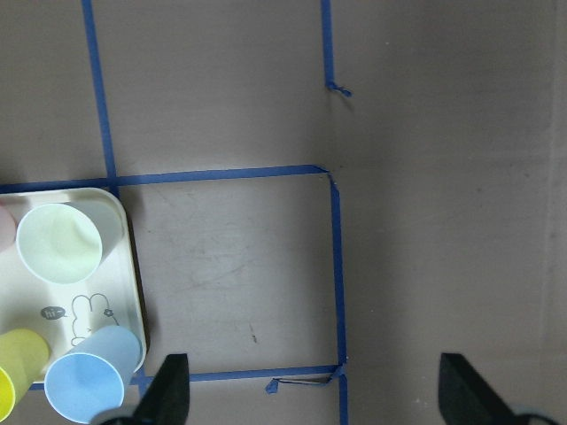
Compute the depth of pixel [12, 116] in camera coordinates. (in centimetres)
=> approx. 43.1 centimetres
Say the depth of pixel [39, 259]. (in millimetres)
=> approx. 395 millimetres
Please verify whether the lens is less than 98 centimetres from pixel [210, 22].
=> yes
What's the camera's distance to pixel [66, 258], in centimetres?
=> approx. 43.9 centimetres
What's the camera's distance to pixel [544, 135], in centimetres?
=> approx. 44.5 centimetres
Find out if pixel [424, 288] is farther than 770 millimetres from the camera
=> no
